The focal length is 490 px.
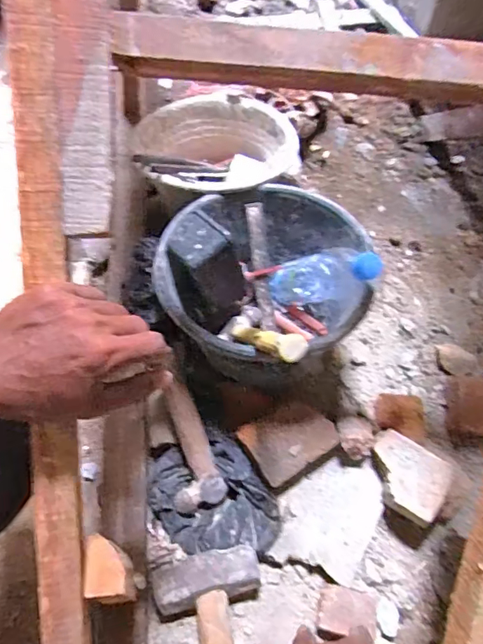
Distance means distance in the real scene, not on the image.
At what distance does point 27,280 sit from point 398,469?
515 mm

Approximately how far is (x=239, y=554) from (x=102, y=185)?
46.4 cm

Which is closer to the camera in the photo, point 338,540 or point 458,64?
point 458,64

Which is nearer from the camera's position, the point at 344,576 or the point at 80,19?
the point at 80,19

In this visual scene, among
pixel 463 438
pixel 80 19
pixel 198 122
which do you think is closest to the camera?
pixel 80 19

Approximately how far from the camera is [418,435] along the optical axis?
713mm

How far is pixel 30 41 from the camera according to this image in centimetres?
35.4

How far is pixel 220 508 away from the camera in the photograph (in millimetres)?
653

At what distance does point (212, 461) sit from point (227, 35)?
0.474 m

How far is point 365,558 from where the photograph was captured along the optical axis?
2.152 feet

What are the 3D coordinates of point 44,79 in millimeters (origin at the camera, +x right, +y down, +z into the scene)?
(-141, -173, 359)

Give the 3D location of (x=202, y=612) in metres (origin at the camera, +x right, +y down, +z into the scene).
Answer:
(-0.045, 0.333, 0.558)

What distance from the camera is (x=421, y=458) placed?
66.0 cm

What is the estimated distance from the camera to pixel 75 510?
403mm

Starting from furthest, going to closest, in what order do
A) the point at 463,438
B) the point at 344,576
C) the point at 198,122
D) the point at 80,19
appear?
the point at 198,122 > the point at 463,438 > the point at 344,576 > the point at 80,19

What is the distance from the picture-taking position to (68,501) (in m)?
0.399

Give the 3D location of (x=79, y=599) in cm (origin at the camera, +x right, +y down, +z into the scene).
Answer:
(-13.6, 23.3, 40.9)

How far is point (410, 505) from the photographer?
62.9 centimetres

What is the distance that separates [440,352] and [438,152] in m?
0.471

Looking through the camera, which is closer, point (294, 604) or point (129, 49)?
point (129, 49)

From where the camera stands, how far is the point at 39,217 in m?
0.370

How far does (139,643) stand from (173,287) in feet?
1.367

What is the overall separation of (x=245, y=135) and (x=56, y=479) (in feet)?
2.045
